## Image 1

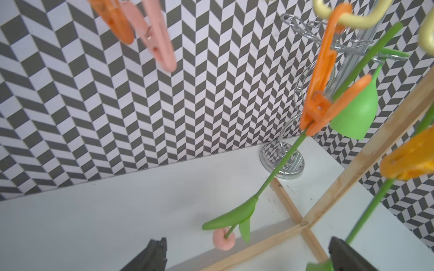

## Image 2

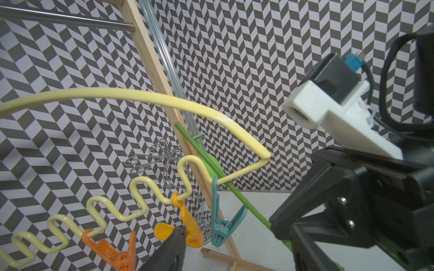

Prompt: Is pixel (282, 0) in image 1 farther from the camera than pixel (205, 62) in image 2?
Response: Nope.

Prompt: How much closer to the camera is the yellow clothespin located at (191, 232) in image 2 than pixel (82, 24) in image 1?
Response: 13.1 cm.

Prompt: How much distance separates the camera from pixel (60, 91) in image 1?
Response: 31.9 cm.

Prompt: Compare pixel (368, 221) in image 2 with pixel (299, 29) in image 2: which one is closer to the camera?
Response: Pixel (368, 221) in image 2.

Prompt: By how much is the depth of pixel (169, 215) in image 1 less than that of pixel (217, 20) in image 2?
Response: 13.8 cm.

